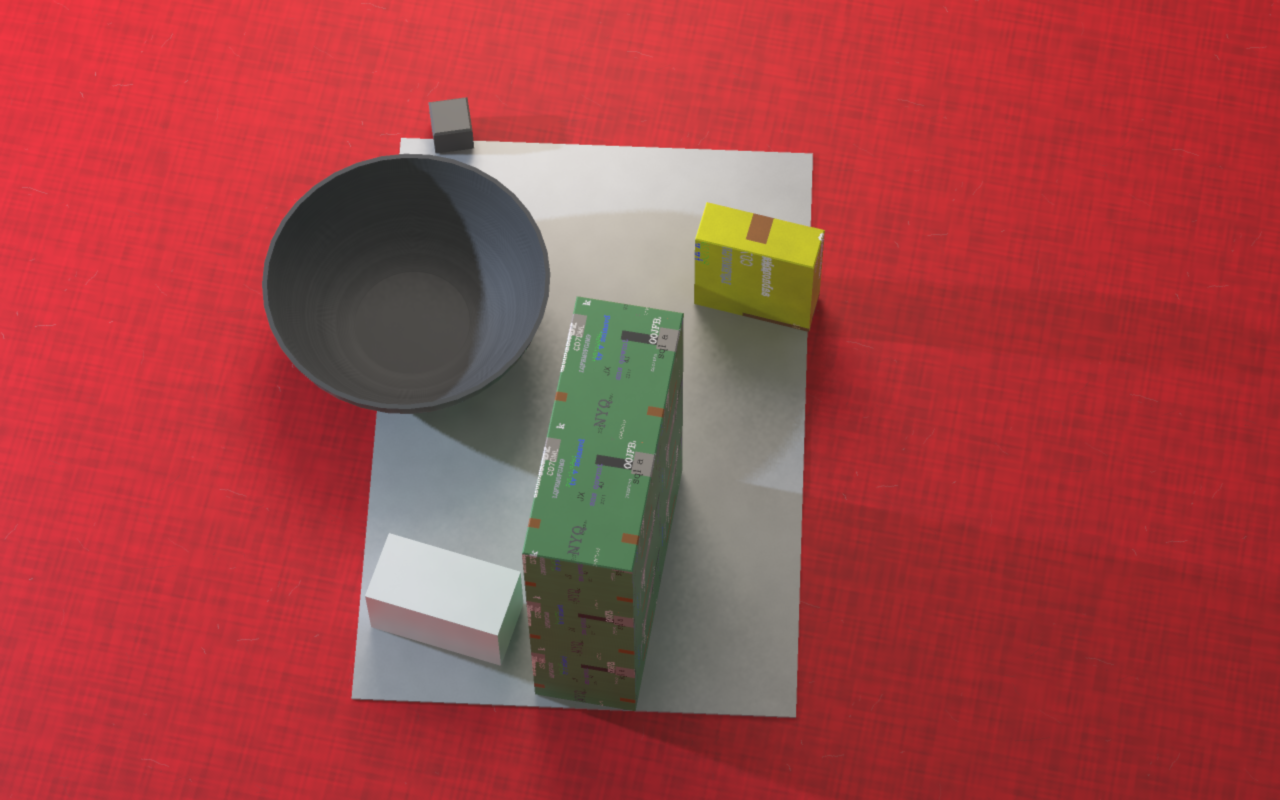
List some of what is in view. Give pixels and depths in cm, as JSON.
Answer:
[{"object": "bowl", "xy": [406, 283], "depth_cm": 222.9}, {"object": "cube", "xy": [451, 125], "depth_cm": 225.5}]

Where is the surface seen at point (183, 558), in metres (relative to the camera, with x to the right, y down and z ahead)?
(-0.279, 0.097, 2.155)

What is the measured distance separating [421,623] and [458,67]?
40.6 cm

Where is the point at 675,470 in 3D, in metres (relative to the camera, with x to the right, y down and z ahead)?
(0.021, 0.042, 2.117)

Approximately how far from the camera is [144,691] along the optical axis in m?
2.117

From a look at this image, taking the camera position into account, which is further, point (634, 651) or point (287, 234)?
point (287, 234)

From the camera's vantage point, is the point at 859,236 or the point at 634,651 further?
the point at 859,236

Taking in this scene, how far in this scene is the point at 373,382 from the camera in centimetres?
219.6

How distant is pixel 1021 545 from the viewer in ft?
7.068

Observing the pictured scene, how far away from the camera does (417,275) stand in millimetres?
2232

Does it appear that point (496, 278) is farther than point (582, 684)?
Yes

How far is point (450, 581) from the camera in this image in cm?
209.2

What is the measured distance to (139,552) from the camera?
2.157m

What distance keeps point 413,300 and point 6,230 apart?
0.268 meters

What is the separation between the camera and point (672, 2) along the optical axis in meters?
2.325

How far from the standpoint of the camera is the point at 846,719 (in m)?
2.106

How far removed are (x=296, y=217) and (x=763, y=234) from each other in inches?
11.48

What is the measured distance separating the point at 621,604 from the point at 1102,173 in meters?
0.506
